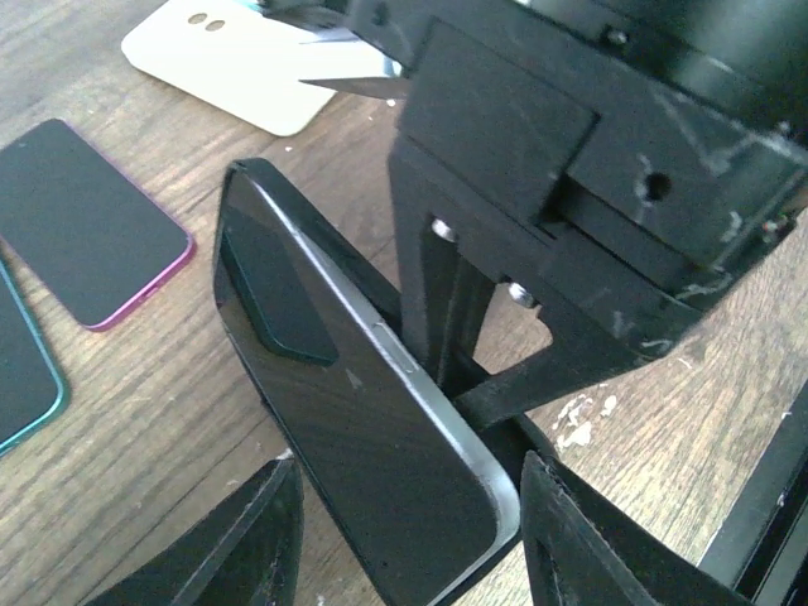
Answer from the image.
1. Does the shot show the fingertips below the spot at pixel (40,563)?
No
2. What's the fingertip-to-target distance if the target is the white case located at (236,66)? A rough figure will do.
0.32 m
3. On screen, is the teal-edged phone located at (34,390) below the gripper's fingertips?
No
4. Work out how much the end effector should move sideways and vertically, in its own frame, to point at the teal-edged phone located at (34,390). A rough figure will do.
Left 0.18 m / down 0.06 m
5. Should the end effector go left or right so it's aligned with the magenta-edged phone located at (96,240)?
Left
